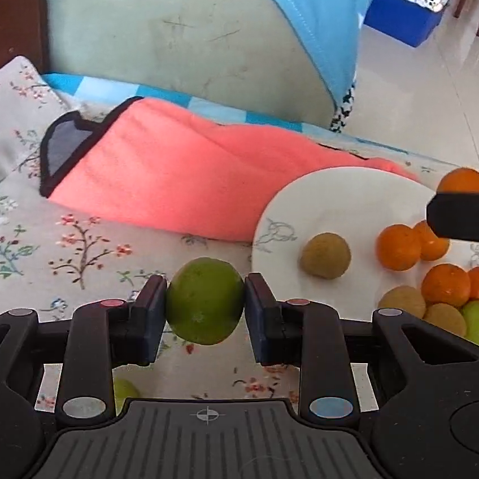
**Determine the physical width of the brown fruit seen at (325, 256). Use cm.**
3.1

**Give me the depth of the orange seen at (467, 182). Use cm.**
15.6

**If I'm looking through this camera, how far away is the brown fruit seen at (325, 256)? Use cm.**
24.3

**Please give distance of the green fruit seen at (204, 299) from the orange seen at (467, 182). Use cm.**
11.9

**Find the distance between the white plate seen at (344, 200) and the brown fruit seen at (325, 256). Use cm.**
7.4

